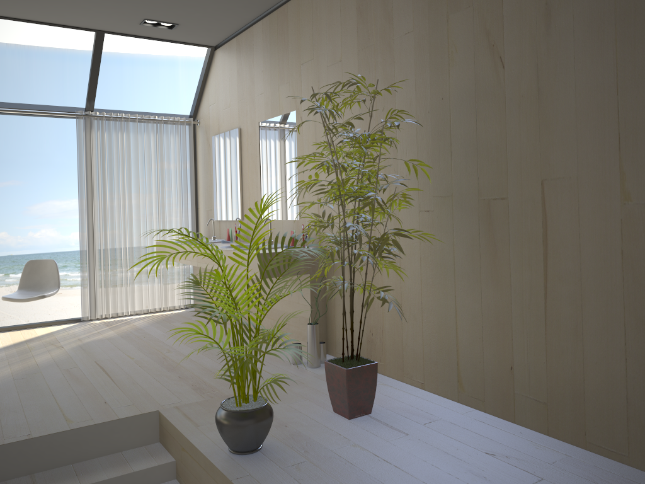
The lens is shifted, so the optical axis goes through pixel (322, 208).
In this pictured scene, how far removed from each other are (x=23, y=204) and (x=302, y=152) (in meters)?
12.6

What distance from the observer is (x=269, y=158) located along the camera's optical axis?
15.7ft

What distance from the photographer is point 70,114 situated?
5.44 meters

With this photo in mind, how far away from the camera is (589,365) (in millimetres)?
2369

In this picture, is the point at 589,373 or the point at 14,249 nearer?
the point at 589,373

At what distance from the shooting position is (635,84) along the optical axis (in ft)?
7.15

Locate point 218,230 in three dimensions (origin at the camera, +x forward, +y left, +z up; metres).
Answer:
(5.77, 1.08, -0.23)

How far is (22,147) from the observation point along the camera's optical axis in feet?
47.2

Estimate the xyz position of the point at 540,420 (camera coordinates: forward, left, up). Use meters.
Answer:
(2.58, -1.01, -0.98)

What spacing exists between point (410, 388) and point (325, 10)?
103 inches

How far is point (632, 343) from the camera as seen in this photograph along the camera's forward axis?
2.21 m

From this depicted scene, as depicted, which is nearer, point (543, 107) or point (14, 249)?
point (543, 107)

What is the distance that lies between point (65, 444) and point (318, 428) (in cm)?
126

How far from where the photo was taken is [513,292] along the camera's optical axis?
268 centimetres

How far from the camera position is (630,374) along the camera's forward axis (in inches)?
87.4

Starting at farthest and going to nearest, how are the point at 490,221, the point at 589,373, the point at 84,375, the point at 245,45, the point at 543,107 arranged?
the point at 245,45
the point at 84,375
the point at 490,221
the point at 543,107
the point at 589,373

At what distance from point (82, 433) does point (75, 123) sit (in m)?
13.7

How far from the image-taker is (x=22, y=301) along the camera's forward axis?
15.5 ft

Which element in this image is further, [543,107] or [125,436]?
[125,436]

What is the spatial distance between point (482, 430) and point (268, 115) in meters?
3.08

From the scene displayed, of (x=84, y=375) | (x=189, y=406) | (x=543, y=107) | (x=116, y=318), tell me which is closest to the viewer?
(x=543, y=107)

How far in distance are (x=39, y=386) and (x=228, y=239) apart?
2.09 metres

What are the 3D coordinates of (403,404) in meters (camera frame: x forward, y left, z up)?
(2.99, -0.43, -1.05)
